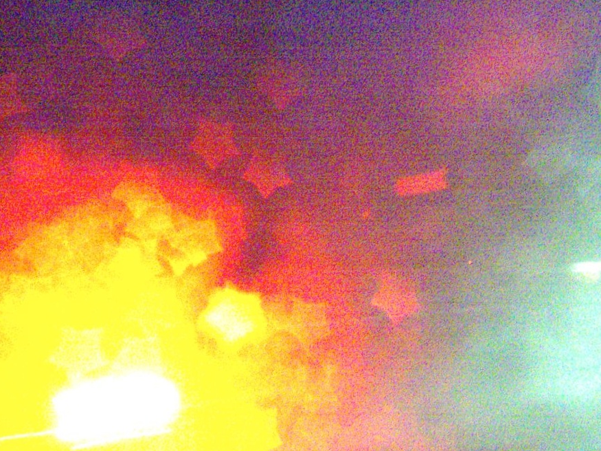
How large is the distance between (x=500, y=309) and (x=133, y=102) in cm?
4356

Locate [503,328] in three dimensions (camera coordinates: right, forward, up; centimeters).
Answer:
(339, 1138, -168)

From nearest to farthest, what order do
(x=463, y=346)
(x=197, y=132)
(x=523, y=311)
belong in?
1. (x=463, y=346)
2. (x=523, y=311)
3. (x=197, y=132)

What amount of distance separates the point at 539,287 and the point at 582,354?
40.6ft

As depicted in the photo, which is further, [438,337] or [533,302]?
[533,302]

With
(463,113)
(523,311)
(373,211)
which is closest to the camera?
(463,113)

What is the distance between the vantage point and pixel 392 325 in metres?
11.7

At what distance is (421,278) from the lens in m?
28.6

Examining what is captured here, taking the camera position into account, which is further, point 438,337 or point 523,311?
point 523,311

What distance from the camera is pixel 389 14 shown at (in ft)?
4.27

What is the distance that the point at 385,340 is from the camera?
9.91 meters

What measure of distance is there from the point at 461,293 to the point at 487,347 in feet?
33.6

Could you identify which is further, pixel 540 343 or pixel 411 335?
pixel 411 335

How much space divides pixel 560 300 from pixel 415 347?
8436mm

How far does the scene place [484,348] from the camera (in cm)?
927

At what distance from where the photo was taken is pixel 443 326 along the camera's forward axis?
11545 mm

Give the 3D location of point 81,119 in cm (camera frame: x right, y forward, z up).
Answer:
(-979, 3052, 452)

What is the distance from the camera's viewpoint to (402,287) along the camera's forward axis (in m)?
24.0

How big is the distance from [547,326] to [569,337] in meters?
1.35

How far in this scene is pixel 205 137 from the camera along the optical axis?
31.9m

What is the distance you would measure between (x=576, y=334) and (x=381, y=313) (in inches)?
150

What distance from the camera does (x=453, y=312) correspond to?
13896 mm

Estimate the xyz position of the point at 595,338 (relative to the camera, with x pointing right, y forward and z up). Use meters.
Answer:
(4.47, 10.30, -1.66)
